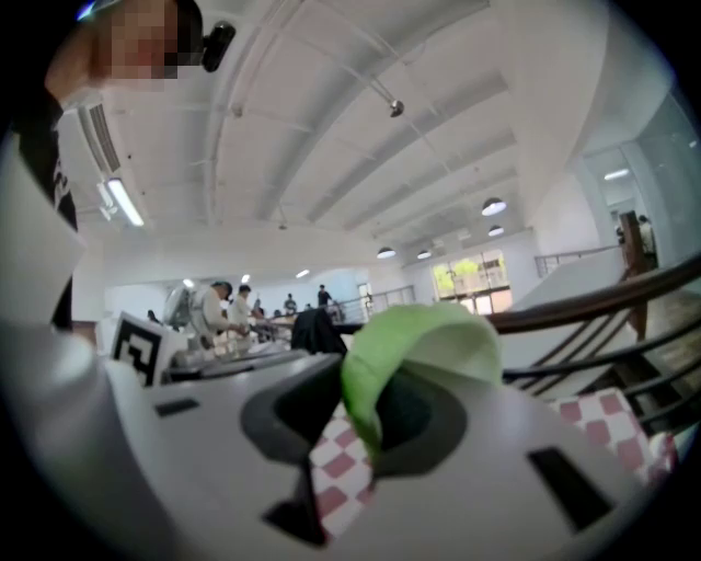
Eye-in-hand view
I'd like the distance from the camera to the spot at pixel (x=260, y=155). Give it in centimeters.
Looks like 224.1 cm.
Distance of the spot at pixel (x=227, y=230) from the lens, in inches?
Approximately 139.9 in.
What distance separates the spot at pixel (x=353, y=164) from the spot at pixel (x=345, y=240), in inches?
I get 108.8 in.
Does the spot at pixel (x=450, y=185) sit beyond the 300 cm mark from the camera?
Yep.
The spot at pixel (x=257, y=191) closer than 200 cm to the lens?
Nope.
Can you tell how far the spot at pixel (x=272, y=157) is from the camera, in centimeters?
Depth: 239.0 cm.
